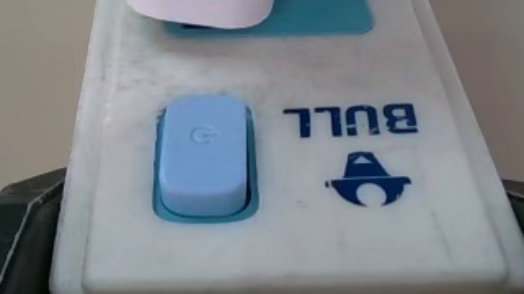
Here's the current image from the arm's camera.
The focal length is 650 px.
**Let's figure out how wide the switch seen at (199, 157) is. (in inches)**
0.5in wide.

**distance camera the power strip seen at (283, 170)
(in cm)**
Around 7.9cm.

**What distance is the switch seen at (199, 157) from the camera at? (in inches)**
3.0in.

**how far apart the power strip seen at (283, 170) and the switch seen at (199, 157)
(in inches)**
The distance is about 0.4in.

